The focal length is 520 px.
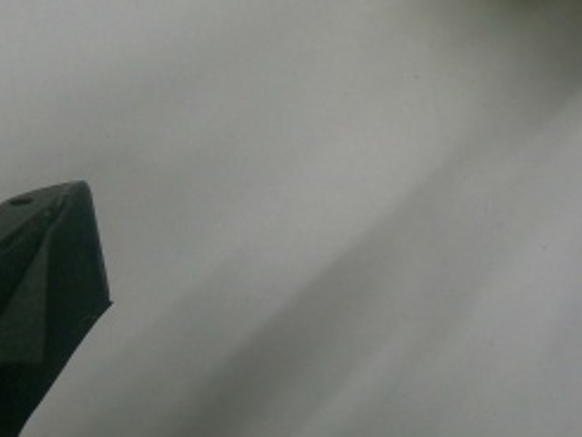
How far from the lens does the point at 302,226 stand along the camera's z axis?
0.551 ft

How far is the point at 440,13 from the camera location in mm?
258

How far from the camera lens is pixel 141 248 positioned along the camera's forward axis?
0.141 m

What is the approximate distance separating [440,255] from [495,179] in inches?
2.31

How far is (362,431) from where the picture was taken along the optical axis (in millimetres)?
150

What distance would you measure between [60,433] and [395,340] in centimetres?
10.0

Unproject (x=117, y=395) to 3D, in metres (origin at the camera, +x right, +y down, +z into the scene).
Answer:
(-0.041, 0.042, 0.125)

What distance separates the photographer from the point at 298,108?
18.7cm

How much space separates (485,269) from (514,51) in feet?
0.482

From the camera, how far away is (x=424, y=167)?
0.207 m

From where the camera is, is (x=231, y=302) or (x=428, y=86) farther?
(x=428, y=86)

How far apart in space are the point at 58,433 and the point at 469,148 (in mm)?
188

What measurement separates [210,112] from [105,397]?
3.53 inches

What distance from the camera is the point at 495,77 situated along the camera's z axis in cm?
26.0

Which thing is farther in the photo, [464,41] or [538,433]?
[464,41]

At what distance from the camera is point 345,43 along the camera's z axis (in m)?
0.212

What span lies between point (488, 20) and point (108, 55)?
0.211m

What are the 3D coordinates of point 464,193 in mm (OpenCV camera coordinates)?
(73, -11, 213)

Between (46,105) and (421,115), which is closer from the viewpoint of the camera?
(46,105)

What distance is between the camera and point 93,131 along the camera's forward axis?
0.484 ft

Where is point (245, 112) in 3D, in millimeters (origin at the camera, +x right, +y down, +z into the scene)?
(-15, -35, 175)
